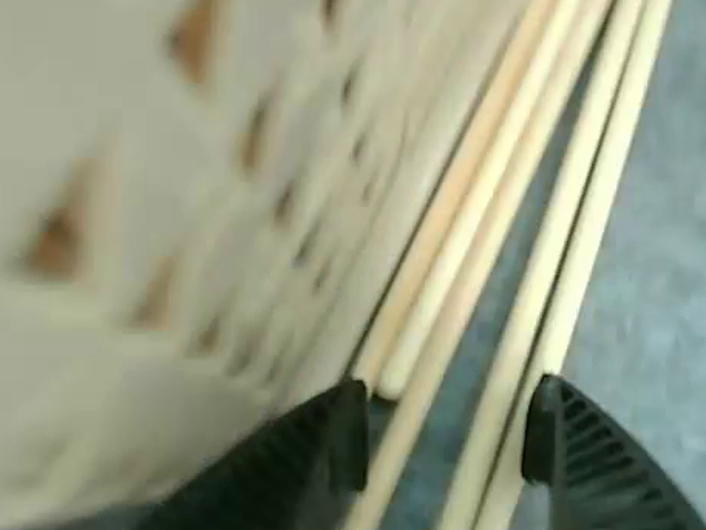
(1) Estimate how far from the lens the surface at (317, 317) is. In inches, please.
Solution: I'd estimate 5.3 in.
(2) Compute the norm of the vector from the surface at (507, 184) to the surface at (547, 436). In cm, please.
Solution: Approximately 5.9 cm.
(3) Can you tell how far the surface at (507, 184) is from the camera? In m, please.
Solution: Approximately 0.148 m.
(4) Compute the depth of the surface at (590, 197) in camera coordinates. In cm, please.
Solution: 14.5 cm or so.
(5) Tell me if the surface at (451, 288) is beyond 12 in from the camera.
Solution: no
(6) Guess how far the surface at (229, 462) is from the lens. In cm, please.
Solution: I'd say 10.5 cm.
